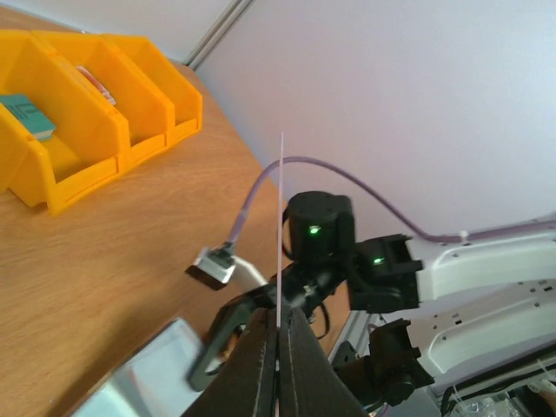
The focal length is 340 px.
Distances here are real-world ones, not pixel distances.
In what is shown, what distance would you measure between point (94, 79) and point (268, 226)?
0.382 meters

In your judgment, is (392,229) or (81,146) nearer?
(81,146)

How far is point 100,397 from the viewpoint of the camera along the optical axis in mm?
264

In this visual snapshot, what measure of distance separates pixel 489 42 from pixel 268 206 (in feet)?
1.714

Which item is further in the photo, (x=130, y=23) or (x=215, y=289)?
(x=130, y=23)

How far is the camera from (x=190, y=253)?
0.470 meters

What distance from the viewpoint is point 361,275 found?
1.187 feet

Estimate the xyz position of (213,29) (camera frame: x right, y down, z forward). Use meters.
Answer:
(-0.153, -0.437, 0.835)

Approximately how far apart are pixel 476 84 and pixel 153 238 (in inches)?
25.23

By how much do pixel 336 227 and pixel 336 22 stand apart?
1.888ft

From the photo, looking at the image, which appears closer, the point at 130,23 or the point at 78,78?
the point at 78,78

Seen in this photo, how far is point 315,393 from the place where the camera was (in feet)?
0.178

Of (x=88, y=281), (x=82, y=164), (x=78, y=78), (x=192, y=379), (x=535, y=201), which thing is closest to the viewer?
(x=192, y=379)

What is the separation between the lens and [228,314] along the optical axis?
1.062ft

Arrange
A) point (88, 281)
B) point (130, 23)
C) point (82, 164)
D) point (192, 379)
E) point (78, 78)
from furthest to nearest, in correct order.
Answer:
point (130, 23)
point (82, 164)
point (78, 78)
point (88, 281)
point (192, 379)

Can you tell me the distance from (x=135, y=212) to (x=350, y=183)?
485 millimetres

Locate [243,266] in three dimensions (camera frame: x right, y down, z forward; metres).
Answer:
(-0.032, 0.061, 0.343)

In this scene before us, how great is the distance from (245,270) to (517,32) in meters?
0.656

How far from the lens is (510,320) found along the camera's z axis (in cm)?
39.3

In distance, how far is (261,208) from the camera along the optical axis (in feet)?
2.264

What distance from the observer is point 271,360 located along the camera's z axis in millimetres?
66

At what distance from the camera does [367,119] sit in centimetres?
73.4

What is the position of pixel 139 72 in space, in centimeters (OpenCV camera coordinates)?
(-19.9, -19.6, 49.6)
